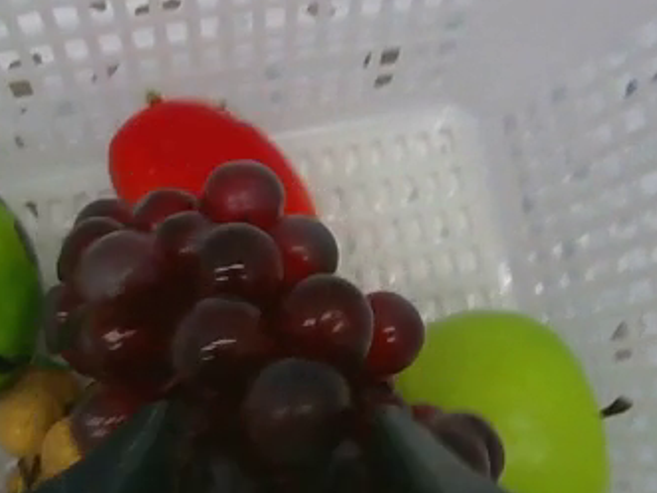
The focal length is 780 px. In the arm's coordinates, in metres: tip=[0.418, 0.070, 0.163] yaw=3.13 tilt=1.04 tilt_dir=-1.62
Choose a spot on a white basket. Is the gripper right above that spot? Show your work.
White basket: at (487, 40)
Spot straight below the gripper: (268, 424)
Offset right in the picture ≈ 0.080 m
Offset up in the picture ≈ 0.137 m
Picture right, in the arm's axes = (cos(yaw), sin(yaw)) = (cos(3.13), sin(3.13)) = (-1.000, 0.012)
Picture up, in the arm's axes = (-sin(yaw), cos(yaw)) = (-0.012, -1.000)
Move = offset right × picture right + offset up × picture up = 0.080 × (-1.000, 0.012) + 0.137 × (-0.012, -1.000) = (-0.082, -0.136) m
New position = tip + move = (0.418, 0.070) + (-0.082, -0.136) = (0.336, -0.066) m
Length of the move = √((-0.082)² + (-0.136)²) = 0.159 m
Lined up (within 0.02 m)? 0.159 ≥ 0.02, so no
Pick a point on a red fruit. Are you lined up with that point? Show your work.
Red fruit: at (173, 144)
Spot straight below the gripper: (268, 424)
Offset right in the picture ≈ -0.026 m
Offset up in the picture ≈ 0.092 m
Picture right, in the arm's axes = (cos(yaw), sin(yaw)) = (cos(3.13), sin(3.13)) = (-1.000, 0.012)
Picture up, in the arm's axes = (-sin(yaw), cos(yaw)) = (-0.012, -1.000)
Move = offset right × picture right + offset up × picture up = -0.026 × (-1.000, 0.012) + 0.092 × (-0.012, -1.000) = (0.025, -0.092) m
New position = tip + move = (0.418, 0.070) + (0.025, -0.092) = (0.443, -0.022) m
Length of the move = √(0.025² + (-0.092)²) = 0.095 m
Lined up (within 0.02 m)? 0.095 ≥ 0.02, so no
